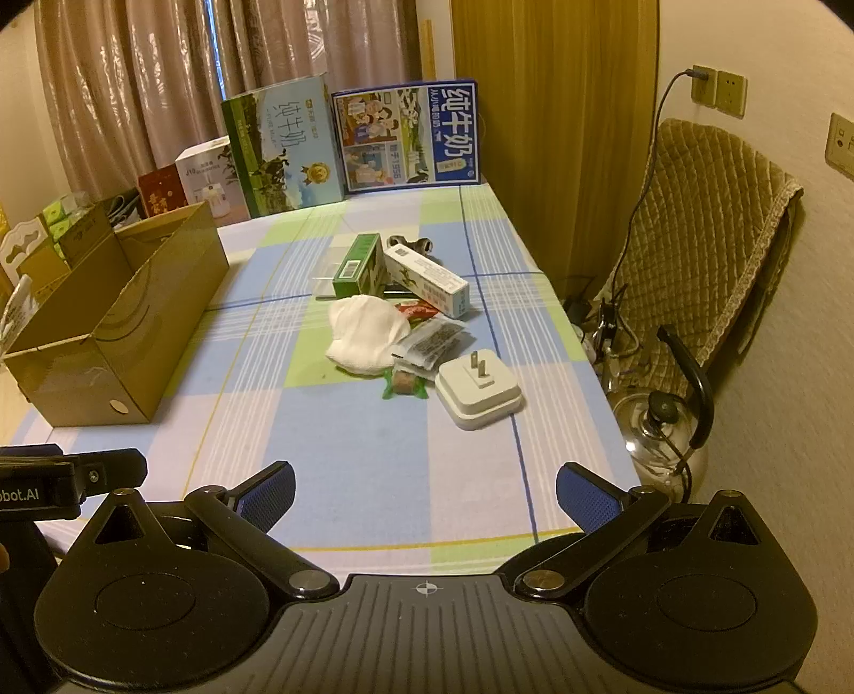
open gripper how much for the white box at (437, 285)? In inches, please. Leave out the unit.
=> 1.8
